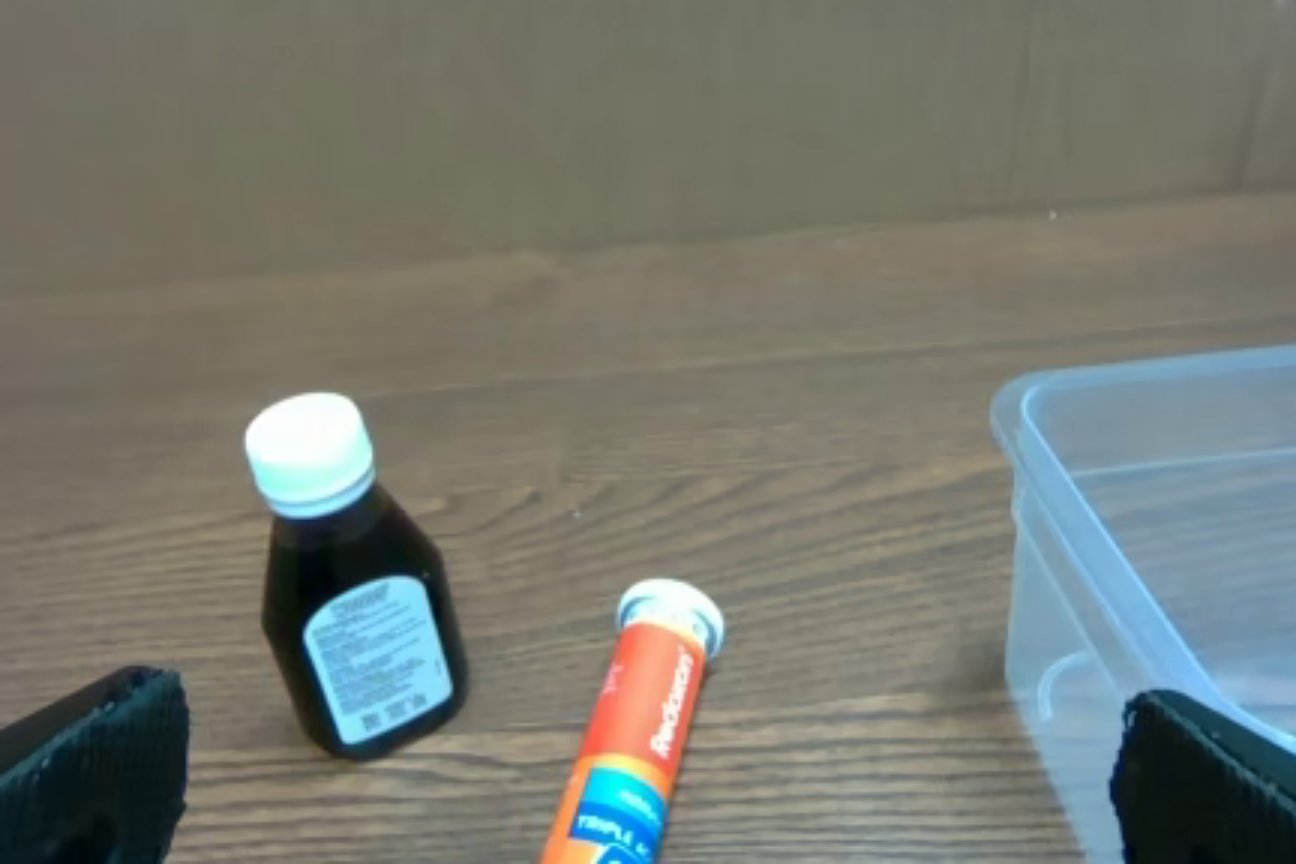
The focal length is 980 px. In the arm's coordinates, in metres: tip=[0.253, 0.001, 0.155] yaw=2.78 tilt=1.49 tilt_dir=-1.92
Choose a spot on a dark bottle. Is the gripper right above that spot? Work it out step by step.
Dark bottle: pixel (361, 619)
Spot straight below the gripper: below the image
Offset right in the image ≈ -0.087 m
Offset up in the image ≈ 0.133 m
Image right, in the arm's axes = (cos(yaw), sin(yaw)) = (cos(2.78), sin(2.78)) = (-0.935, 0.354)
Image up, in the arm's axes = (-sin(yaw), cos(yaw)) = (-0.354, -0.935)
Move = offset right * image right + offset up * image up = -0.087 * (-0.935, 0.354) + 0.133 * (-0.354, -0.935) = (0.034, -0.155) m
Target = tip + move = (0.253, 0.001) + (0.034, -0.155) = (0.287, -0.154) m
Distance to move = sqrt(0.034^2 + (-0.155)^2) = 0.159 m
Lined up (within 0.02 m)? 0.159 >= 0.02, so no
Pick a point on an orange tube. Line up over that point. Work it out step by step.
Orange tube: pixel (607, 829)
Spot straight below the gripper: below the image
Offset right in the image ≈ -0.019 m
Offset up in the image ≈ 0.084 m
Image right, in the arm's axes = (cos(yaw), sin(yaw)) = (cos(2.78), sin(2.78)) = (-0.935, 0.354)
Image up, in the arm's axes = (-sin(yaw), cos(yaw)) = (-0.354, -0.935)
Move = offset right * image right + offset up * image up = -0.019 * (-0.935, 0.354) + 0.084 * (-0.354, -0.935) = (-0.012, -0.085) m
Target = tip + move = (0.253, 0.001) + (-0.012, -0.085) = (0.241, -0.084) m
Distance to move = sqrt((-0.012)^2 + (-0.085)^2) = 0.086 m
Already lined up (within 0.02 m)? 0.086 >= 0.02, so no
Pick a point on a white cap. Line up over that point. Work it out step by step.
White cap: pixel (307, 442)
Spot straight below the gripper: below the image
Offset right in the image ≈ -0.092 m
Offset up in the image ≈ 0.144 m
Image right, in the arm's axes = (cos(yaw), sin(yaw)) = (cos(2.78), sin(2.78)) = (-0.935, 0.354)
Image up, in the arm's axes = (-sin(yaw), cos(yaw)) = (-0.354, -0.935)
Move = offset right * image right + offset up * image up = -0.092 * (-0.935, 0.354) + 0.144 * (-0.354, -0.935) = (0.035, -0.167) m
Target = tip + move = (0.253, 0.001) + (0.035, -0.167) = (0.288, -0.166) m
Distance to move = sqrt(0.035^2 + (-0.167)^2) = 0.171 m
Already lined up (within 0.02 m)? 0.171 >= 0.02, so no
